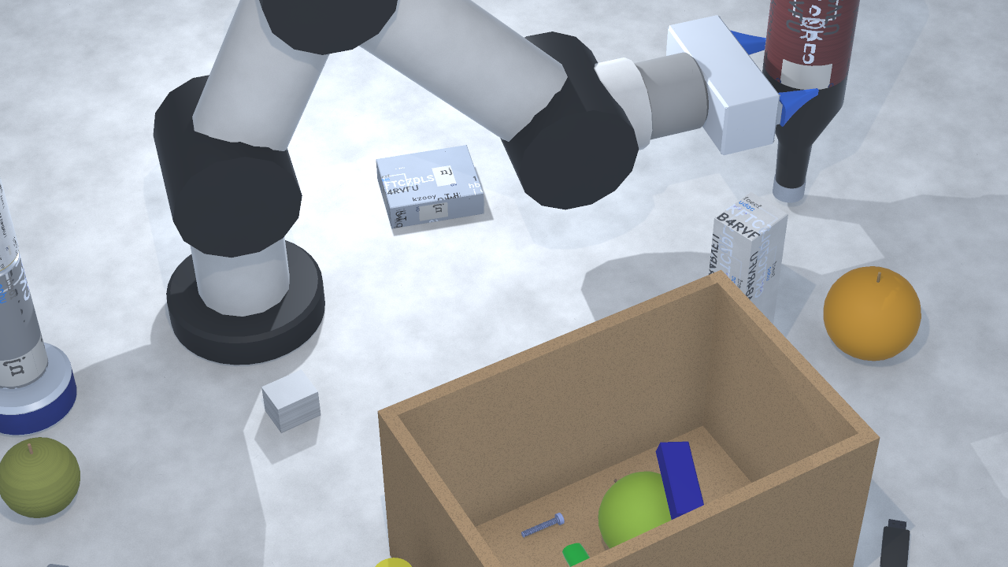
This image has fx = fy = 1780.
Going straight from the surface at (508, 411) to the bolt near (544, 524) covers 0.4 feet.
Straight-line distance, the block near (679, 477) to the surface at (855, 232): 1.4 feet.
The range from the camera to the block near (679, 477) is 4.4 feet.
